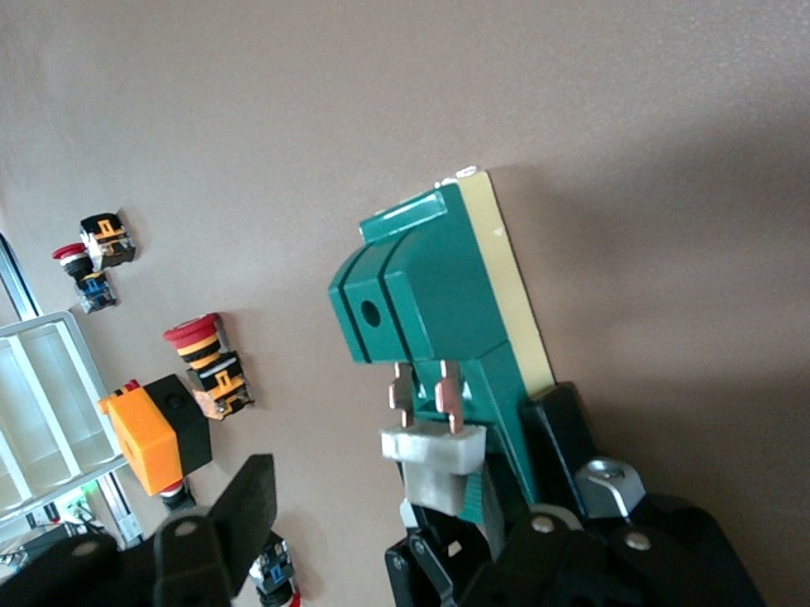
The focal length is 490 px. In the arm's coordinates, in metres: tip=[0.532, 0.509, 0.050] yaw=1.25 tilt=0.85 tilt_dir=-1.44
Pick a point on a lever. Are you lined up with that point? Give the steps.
Lever: at (430, 462)
Going straight down, the gripper lands at: (479, 407)
Gap right in the image ~ 0.019 m (as if seen from straight overhead; perspective puts the point's pixel left of the landing spot)
Gap up in the image ~ 0.018 m (as if seen from straight overhead; perspective puts the point's pixel below the landing spot)
Image right, in the arm's axes = (cos(yaw), sin(yaw)) = (cos(1.25), sin(1.25)) = (0.315, 0.949)
Image up, in the arm's axes = (-sin(yaw), cos(yaw)) = (-0.949, 0.315)
Move = gap right * image right + gap up * image up = 0.019 * (0.315, 0.949) + 0.018 * (-0.949, 0.315) = (-0.011, 0.024) m
Goal = tip + move = (0.532, 0.509) + (-0.011, 0.024) = (0.521, 0.533) m
Distance to move = sqrt((-0.011)**2 + 0.024**2) = 0.026 m
Lined up (within 0.02 m)? 0.026 >= 0.02, so no
